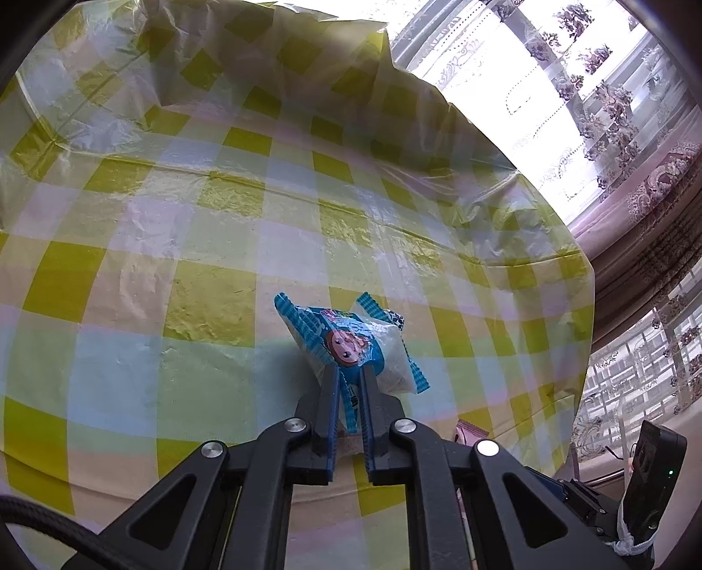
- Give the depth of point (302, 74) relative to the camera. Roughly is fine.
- 0.29 m
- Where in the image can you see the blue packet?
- (347, 347)
